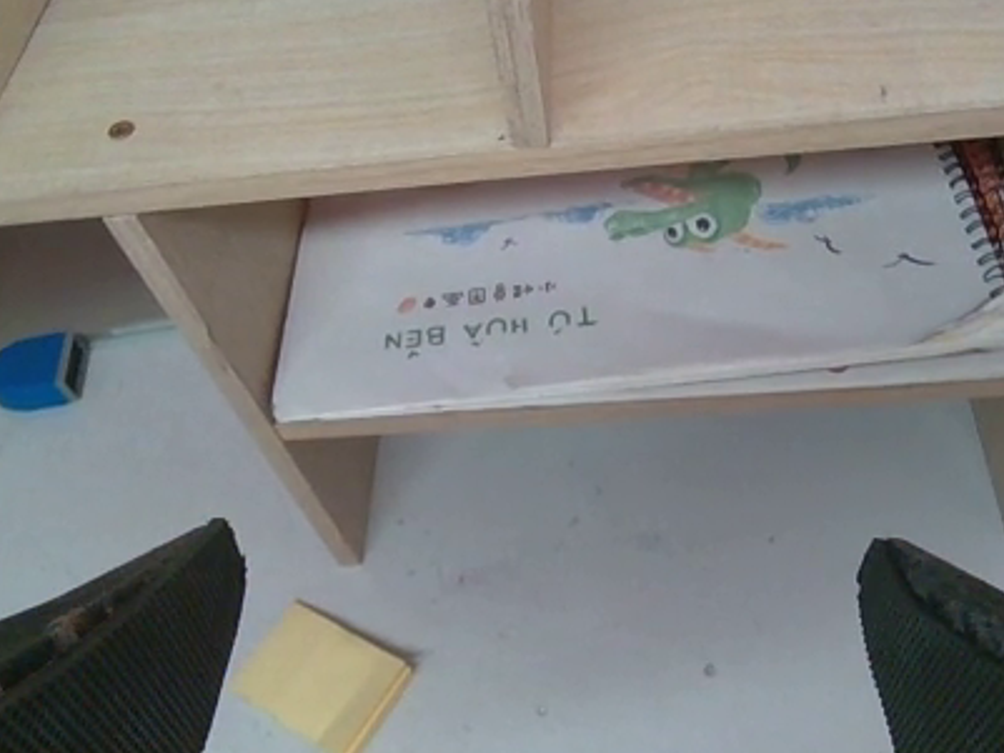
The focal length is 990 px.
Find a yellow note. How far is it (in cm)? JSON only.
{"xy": [316, 676], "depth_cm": 46.2}
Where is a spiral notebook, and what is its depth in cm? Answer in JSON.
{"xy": [822, 271], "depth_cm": 38.2}
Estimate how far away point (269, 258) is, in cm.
40.2
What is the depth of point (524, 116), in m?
0.269
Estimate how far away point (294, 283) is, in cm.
41.9
